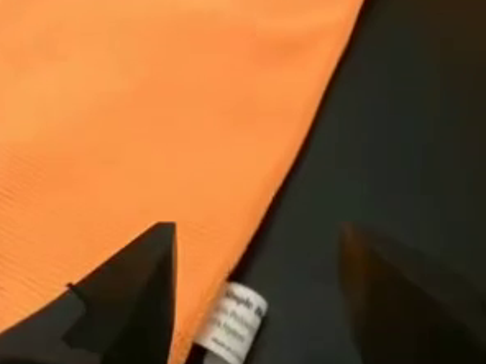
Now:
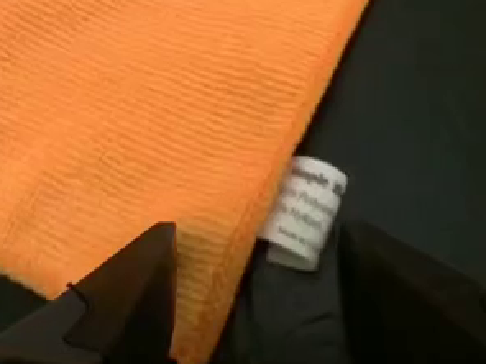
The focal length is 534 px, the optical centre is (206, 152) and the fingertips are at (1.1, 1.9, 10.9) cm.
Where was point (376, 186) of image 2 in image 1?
[293, 311]
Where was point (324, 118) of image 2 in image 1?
[254, 255]
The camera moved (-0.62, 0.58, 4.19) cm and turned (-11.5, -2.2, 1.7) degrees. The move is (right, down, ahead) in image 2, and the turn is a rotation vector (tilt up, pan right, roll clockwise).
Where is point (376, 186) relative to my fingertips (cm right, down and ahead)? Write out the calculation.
Same point in image 1: (293, 311)
Lens distortion: small
Corrected for the turn = (293, 311) rotated by (11.5, 2.2, -1.7) degrees = (314, 197)
Disparity in x = 314 - 376 = -62 px
Pixels from centre = 314 - 206 = 108 px
Depth = (focal length * move right - pixels from centre * move ahead) / disparity = (534 * (-0.62) - 108 * 4.19) / (-62) = (-331.08 - 452.52) / (-62) = -783.6 / (-62) = 12.6 cm
Right of the camera = (x - centre x) * depth / focal length = (376 - 206) * 12.6 / 534 = 4.0 cm
Down from the camera = (y - centre y) * depth / focal length = (186 - 152) * 12.6 / 534 = 0.8 cm
From the fingertips = (right, down, depth) - fingertips = (4.0, 0.8, 12.6) - (1.1, 1.9, 10.9) = (2.9, -1.1, 1.7) cm
If I closed now, would that point be between the fingertips? no
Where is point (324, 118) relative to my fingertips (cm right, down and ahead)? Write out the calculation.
Same point in image 1: (254, 255)
Lens distortion: small
Corrected for the turn = (254, 255) rotated by (11.5, 2.2, -1.7) degrees = (275, 145)
Disparity in x = 275 - 324 = -49 px
Pixels from centre = 275 - 206 = 69 px
Depth = (focal length * move right - pixels from centre * move ahead) / disparity = (534 * (-0.62) - 69 * 4.19) / (-49) = (-331.08 - 289.11) / (-49) = -620.19 / (-49) = 12.7 cm
Right of the camera = (x - centre x) * depth / focal length = (324 - 206) * 12.7 / 534 = 2.8 cm
Down from the camera = (y - centre y) * depth / focal length = (118 - 152) * 12.7 / 534 = -0.8 cm
From the fingertips = (right, down, depth) - fingertips = (2.8, -0.8, 12.7) - (1.1, 1.9, 10.9) = (1.7, -2.7, 1.8) cm
If I closed now, would that point be between the fingertips? no
